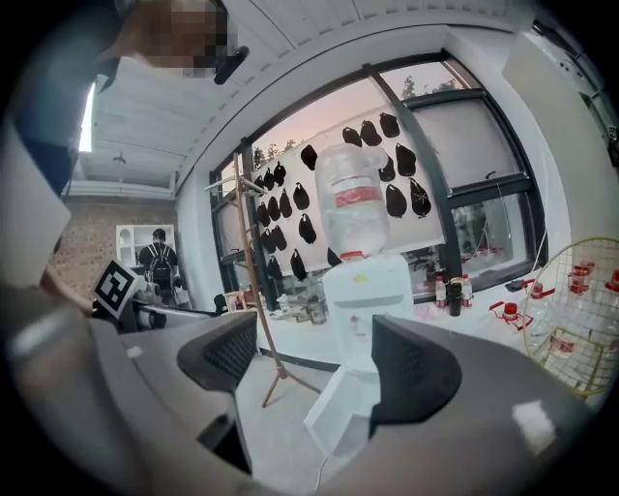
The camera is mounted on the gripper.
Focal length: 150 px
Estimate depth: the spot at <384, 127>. About 93 cm.
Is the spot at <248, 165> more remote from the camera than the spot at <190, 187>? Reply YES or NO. NO
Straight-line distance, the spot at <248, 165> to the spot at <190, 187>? Roughly 134 cm in a straight line.
